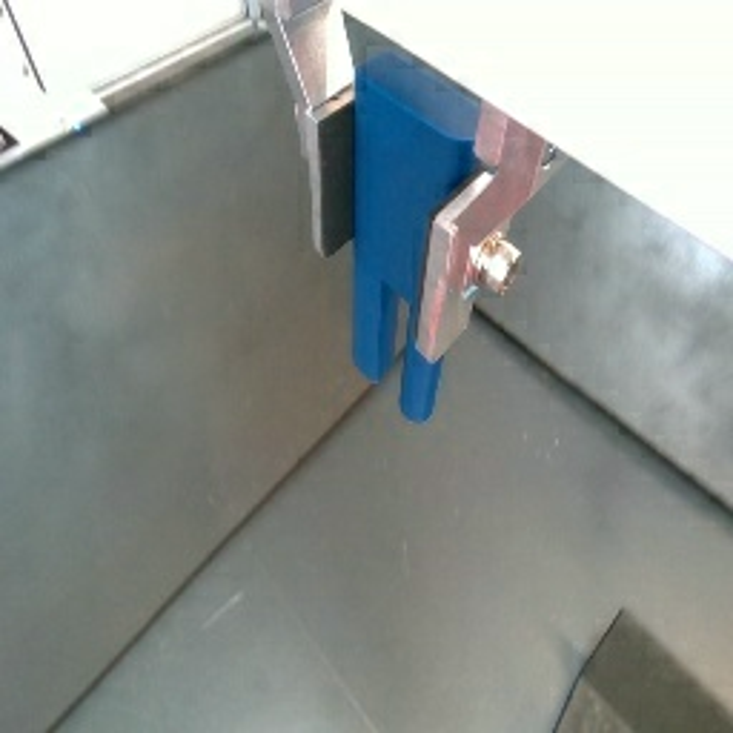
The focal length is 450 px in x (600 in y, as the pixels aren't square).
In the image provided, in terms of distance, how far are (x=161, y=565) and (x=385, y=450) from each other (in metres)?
0.17

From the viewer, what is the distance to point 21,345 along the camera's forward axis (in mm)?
248

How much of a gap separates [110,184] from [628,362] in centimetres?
37.9

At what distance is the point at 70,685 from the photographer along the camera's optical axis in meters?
0.26

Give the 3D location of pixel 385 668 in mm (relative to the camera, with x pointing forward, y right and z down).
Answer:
(276, 17, 139)

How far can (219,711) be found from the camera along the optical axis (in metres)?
0.27

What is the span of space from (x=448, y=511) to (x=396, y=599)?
6.2 centimetres

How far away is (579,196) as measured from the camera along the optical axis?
369 mm

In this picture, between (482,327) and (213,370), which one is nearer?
(213,370)

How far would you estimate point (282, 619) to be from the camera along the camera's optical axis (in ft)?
0.95

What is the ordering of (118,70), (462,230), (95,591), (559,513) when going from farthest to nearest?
1. (118,70)
2. (559,513)
3. (95,591)
4. (462,230)

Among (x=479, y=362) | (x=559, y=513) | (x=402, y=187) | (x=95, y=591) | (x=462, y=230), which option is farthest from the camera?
(x=479, y=362)

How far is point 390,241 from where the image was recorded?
148 millimetres

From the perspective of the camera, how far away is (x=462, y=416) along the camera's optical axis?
364mm

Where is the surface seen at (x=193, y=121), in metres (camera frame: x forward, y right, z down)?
(0.295, -0.109, -0.123)

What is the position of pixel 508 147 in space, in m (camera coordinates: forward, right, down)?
(0.097, 0.033, -0.036)

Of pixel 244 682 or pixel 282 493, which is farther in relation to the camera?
pixel 282 493

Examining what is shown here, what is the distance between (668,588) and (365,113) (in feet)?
1.03

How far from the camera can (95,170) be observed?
10.49 inches

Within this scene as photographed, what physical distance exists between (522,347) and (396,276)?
0.27 meters

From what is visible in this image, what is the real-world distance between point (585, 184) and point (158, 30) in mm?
692

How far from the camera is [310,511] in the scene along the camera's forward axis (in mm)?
327

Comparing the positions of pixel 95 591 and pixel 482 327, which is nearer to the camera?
pixel 95 591
